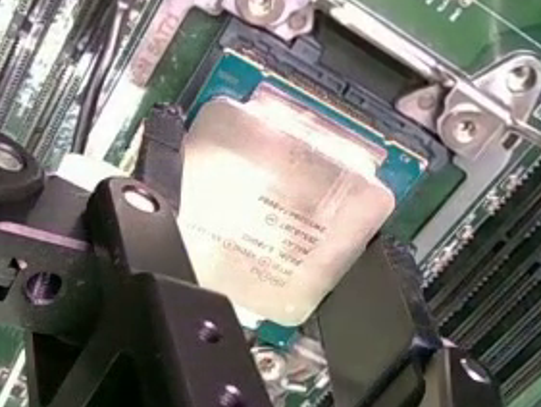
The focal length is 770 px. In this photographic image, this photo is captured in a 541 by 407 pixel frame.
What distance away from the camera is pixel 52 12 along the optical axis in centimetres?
14.1

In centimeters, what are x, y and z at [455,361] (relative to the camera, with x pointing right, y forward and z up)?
(2.9, 12.2, -2.5)

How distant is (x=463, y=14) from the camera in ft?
0.481

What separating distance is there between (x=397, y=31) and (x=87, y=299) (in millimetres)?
79

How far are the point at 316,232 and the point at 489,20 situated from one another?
50 millimetres

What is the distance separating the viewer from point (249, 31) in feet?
0.470

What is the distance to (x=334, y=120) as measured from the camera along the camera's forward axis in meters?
0.149

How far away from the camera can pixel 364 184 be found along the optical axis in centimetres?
14.8

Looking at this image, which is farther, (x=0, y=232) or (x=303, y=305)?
(x=303, y=305)

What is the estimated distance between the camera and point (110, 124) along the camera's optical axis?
15.3 centimetres

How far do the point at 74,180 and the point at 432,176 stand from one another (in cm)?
7.7

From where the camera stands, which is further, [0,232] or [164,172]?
[164,172]

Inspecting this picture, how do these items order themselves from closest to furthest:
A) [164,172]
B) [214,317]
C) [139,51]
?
[214,317] → [164,172] → [139,51]

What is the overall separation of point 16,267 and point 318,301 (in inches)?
3.02

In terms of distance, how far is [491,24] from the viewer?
0.148 meters

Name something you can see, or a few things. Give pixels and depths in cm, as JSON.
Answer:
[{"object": "cpu", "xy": [287, 205], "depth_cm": 14.8}]

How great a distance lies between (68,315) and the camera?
4.15 inches

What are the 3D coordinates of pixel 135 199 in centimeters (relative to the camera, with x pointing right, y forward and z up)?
(-2.0, 11.0, 0.1)
